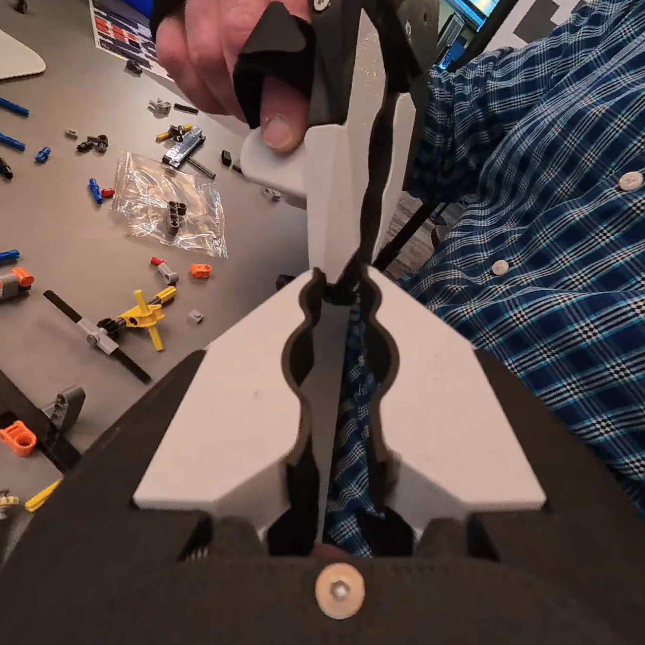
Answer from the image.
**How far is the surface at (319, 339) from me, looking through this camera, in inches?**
13.5

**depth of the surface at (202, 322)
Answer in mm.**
288

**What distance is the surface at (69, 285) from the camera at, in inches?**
9.9

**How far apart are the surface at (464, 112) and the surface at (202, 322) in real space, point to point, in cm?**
30.5

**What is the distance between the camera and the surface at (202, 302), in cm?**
30.0

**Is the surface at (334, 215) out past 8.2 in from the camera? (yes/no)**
no

